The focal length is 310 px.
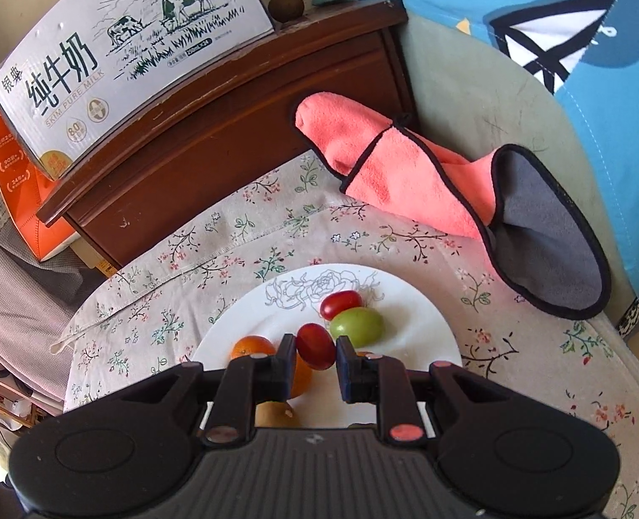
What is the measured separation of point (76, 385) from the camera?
1.006 ft

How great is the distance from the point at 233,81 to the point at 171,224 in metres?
0.20

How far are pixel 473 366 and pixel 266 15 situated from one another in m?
0.40

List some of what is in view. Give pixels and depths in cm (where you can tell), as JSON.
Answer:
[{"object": "red cherry tomato", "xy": [314, 351], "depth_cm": 13.1}, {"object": "orange box", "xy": [24, 183]}, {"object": "green fruit", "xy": [356, 326], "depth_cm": 20.2}, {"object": "plate", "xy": [415, 318], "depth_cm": 20.9}, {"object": "milk carton box", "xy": [120, 57], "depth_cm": 25.3}]

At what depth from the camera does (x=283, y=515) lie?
0.116 feet

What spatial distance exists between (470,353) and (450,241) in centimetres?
10.6

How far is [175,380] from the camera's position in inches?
3.09

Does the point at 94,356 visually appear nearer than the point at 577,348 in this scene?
No

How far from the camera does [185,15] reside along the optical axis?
0.25 metres

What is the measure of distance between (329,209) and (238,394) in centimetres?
28.5

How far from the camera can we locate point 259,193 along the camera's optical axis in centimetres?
34.1

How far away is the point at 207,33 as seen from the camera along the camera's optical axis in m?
0.27

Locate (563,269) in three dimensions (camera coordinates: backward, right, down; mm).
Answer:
(-178, 179, 6)

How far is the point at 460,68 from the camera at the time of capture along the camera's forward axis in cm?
22.4

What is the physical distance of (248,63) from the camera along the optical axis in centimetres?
25.8

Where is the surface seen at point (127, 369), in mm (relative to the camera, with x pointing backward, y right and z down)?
(-288, -215, 122)

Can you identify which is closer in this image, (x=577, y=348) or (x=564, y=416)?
(x=564, y=416)

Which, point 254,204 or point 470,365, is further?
point 254,204
